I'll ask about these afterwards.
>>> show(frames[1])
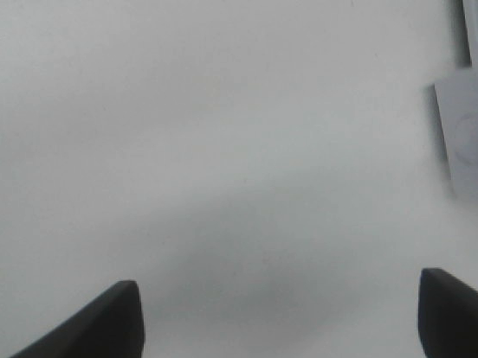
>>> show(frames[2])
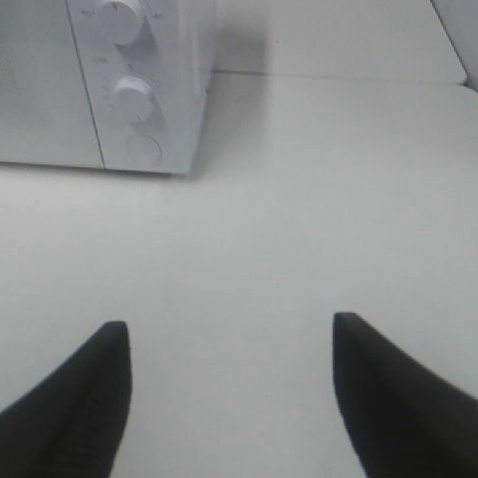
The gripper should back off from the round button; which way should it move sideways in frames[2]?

Right.

